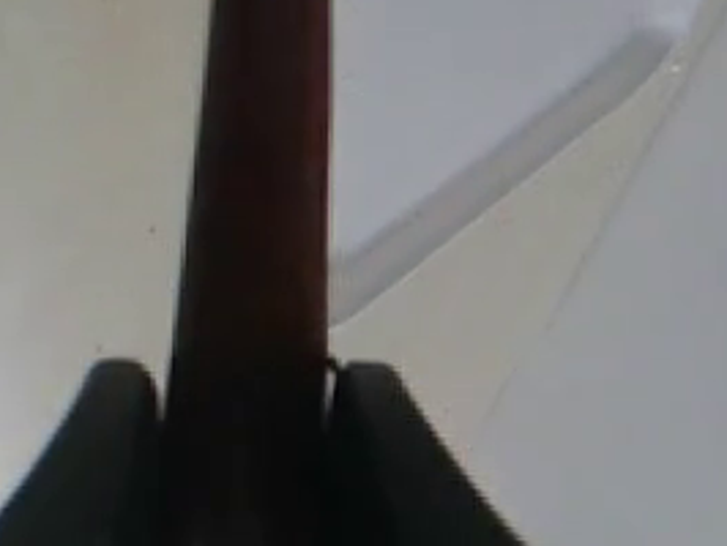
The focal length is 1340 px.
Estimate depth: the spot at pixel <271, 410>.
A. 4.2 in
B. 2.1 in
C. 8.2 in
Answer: A
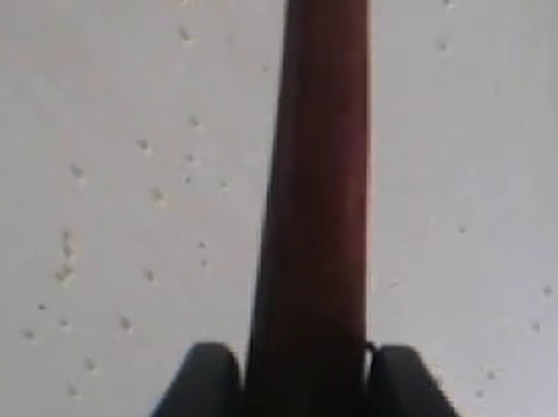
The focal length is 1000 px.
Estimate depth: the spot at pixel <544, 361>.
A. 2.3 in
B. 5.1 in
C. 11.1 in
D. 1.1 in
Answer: C
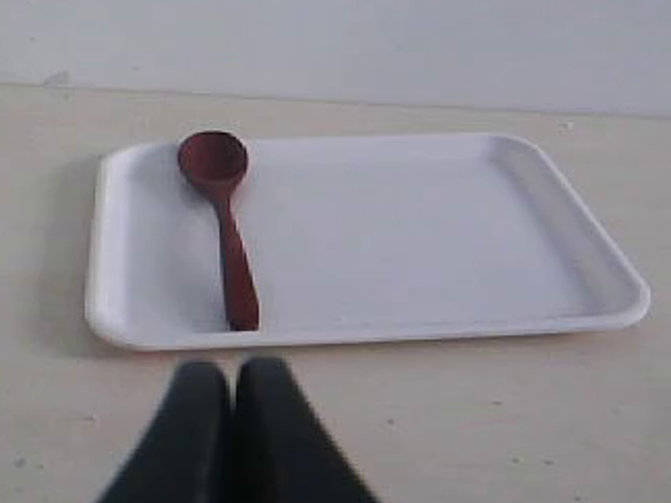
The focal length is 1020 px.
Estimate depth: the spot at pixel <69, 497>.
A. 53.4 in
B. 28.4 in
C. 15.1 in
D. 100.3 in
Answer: C
